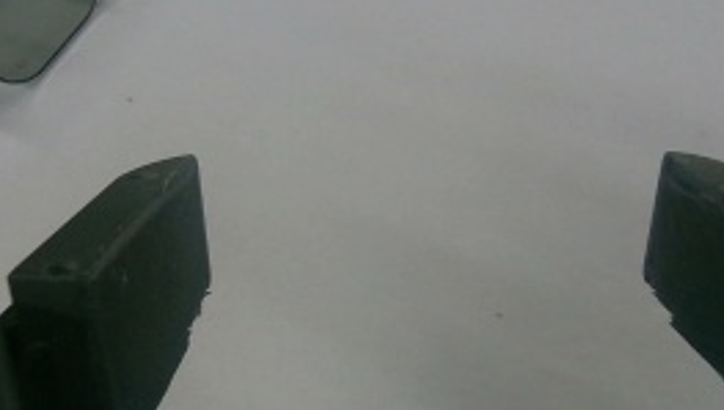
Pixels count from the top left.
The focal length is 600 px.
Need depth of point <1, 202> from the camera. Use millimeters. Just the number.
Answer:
214
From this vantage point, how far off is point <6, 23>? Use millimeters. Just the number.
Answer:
223
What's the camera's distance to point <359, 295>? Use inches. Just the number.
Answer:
6.7
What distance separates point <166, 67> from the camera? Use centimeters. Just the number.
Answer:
23.3
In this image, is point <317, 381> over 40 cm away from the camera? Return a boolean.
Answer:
False
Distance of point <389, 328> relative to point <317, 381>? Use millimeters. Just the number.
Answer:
23
